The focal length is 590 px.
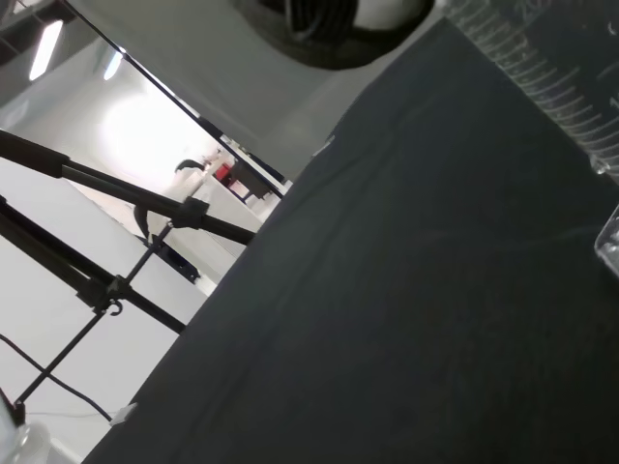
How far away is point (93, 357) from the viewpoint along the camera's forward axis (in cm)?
198.9

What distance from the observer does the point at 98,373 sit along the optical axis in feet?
6.436

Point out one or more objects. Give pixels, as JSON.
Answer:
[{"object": "tube", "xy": [556, 82]}]

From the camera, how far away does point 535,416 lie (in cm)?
15.1

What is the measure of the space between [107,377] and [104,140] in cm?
589.7

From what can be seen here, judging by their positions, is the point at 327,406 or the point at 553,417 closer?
the point at 553,417

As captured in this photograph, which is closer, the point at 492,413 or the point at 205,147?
the point at 492,413

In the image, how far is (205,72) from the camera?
2008 mm

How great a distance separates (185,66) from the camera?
201.9cm

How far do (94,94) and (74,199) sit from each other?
5315 millimetres

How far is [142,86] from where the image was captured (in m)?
7.529

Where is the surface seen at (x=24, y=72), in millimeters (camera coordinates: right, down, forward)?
(-3247, -1826, 6741)

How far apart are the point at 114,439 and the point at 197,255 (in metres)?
2.660

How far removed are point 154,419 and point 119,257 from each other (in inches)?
86.73

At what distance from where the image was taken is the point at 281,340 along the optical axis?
34.9 cm

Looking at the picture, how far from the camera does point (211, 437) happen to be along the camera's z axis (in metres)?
0.325

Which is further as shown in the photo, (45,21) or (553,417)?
(45,21)

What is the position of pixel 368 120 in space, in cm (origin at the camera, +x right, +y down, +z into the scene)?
(6.3, -12.8, 66.9)
